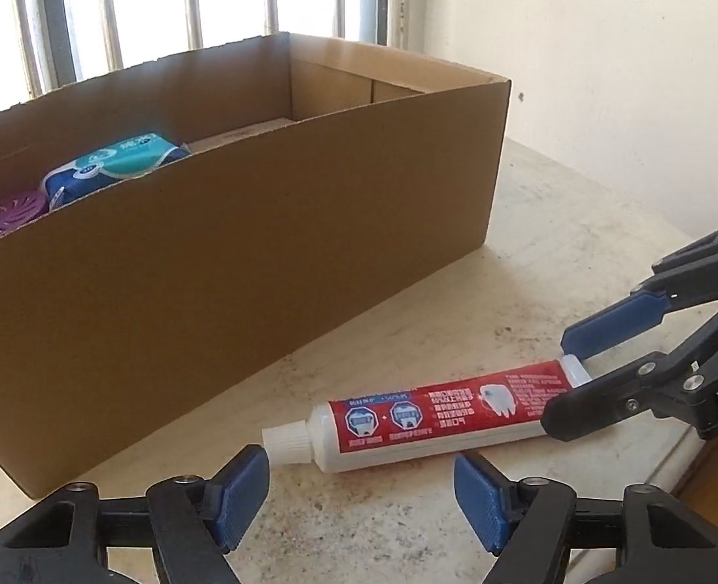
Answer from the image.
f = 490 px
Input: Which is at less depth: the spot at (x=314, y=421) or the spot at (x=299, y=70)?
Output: the spot at (x=314, y=421)
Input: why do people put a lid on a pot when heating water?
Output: It traps heat and steam so the water boils faster.
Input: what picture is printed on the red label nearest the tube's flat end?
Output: There's a white tooth printed on it.
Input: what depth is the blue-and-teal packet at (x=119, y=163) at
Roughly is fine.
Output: 26 cm
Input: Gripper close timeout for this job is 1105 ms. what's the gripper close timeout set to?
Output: It's set to 1105 ms.
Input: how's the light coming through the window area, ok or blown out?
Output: Bright, mostly blown out
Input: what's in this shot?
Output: Gripper fingers around a red and white tube lying on a pale worn surface, next to an open cardboard box with a few items in it, near a barred window.
